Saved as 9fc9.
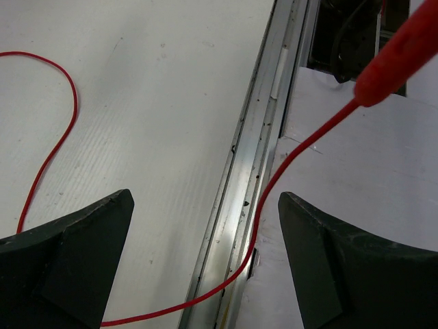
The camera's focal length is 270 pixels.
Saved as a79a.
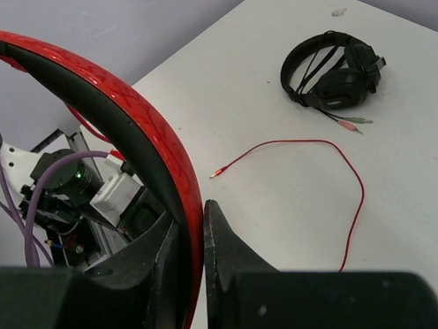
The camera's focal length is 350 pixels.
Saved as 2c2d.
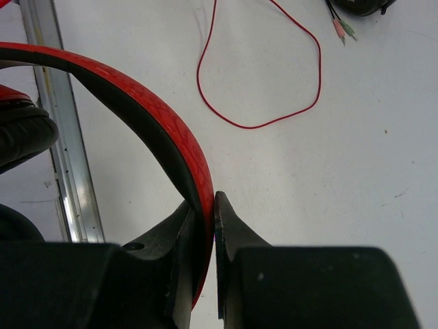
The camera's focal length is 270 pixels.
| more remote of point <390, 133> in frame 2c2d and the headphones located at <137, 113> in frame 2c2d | point <390, 133> in frame 2c2d |
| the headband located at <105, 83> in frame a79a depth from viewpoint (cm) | 11.0 |
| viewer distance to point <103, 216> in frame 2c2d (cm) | 35.3 |
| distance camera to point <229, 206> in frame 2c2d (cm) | 12.8 |
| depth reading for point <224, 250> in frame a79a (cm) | 9.3 |
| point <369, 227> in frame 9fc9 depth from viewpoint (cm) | 24.0 |
